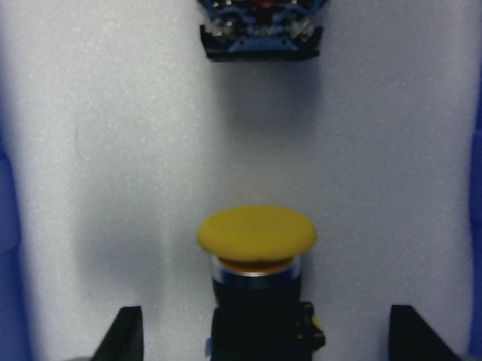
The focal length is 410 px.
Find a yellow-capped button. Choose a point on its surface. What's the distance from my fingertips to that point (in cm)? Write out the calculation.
Where the fingertips would meet: at (269, 314), depth ≈ 16.0 cm
Yellow-capped button: at (247, 234), depth ≈ 13.1 cm
Ahead = object depth − fingertip depth = 13.1 − 16.0 = -2.9 cm
Right of the fingertips ≈ -1.0 cm
Down from the fingertips ≈ -3.6 cm
Straight-line distance = √(ahead² + right² + down²) = √((-2.9)² + (-1.0)² + (-3.6)²) = 4.7 cm
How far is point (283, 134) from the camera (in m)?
0.148
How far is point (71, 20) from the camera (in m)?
0.141
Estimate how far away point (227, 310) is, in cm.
12.9
